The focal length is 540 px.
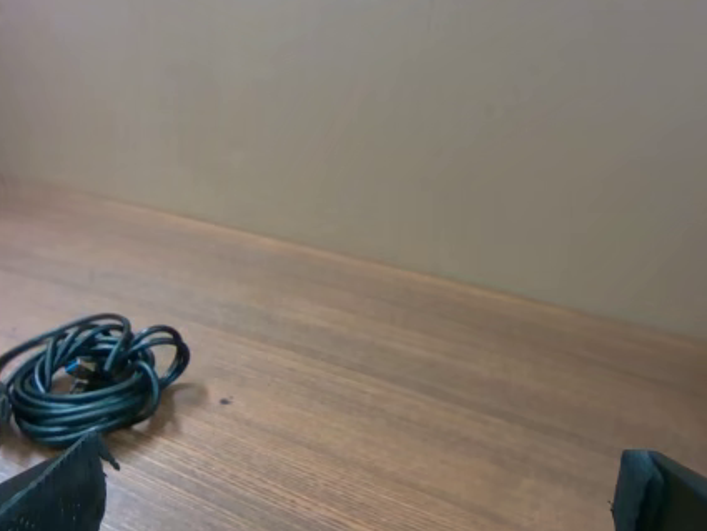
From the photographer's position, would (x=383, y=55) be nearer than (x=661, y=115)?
No

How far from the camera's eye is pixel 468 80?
569 millimetres

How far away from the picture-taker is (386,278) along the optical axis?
63.4cm

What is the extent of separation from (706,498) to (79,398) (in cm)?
36.4

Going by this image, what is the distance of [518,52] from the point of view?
1.776ft

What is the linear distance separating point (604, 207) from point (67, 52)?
2.409ft

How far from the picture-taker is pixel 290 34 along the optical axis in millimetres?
629

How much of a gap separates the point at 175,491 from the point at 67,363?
149 millimetres

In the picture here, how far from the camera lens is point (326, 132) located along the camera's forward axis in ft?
2.141

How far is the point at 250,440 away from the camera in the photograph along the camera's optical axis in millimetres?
372

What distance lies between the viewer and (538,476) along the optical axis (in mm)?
358

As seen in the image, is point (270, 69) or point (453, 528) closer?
point (453, 528)

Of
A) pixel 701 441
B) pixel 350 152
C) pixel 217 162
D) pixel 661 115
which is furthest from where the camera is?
pixel 217 162

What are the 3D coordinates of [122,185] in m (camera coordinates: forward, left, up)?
(0.809, 0.342, 0.118)

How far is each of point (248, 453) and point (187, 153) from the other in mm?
499

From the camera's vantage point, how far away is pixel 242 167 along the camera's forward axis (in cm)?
71.6

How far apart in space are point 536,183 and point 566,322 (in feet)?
0.497

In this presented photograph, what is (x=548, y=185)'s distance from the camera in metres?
0.571

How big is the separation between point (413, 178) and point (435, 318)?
0.172 meters

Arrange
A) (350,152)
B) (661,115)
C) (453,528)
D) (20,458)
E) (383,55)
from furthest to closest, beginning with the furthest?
(350,152) > (383,55) > (661,115) > (20,458) > (453,528)

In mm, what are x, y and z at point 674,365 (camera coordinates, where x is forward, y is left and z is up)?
(502, -307, -95)

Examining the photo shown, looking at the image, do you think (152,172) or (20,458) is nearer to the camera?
(20,458)

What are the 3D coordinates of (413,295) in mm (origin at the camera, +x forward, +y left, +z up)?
(601, -67, -34)
